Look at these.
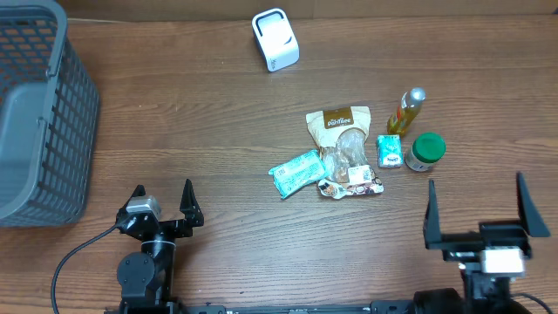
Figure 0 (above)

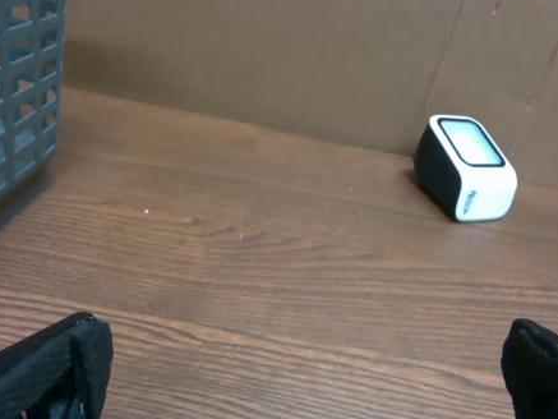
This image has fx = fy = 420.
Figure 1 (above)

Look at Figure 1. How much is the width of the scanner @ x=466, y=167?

Around 0.143 m.

